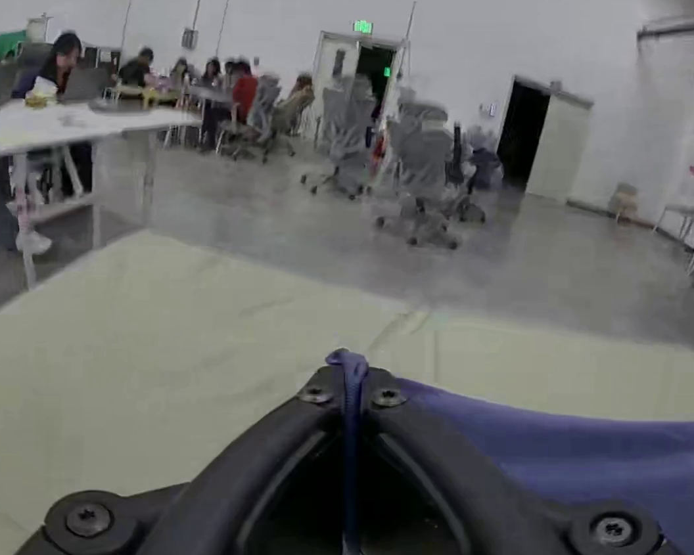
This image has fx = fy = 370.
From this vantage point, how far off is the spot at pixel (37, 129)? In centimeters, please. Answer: Depth: 93.0 cm.
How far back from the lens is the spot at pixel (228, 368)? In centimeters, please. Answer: The spot at pixel (228, 368) sits about 67.1 cm away.
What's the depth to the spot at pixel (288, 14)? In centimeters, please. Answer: Depth: 545.7 cm.
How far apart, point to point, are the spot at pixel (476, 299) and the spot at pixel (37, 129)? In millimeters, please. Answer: Roughly 2363 mm.
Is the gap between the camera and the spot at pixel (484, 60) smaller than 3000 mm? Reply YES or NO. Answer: NO.
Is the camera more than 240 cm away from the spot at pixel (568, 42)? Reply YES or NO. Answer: YES.
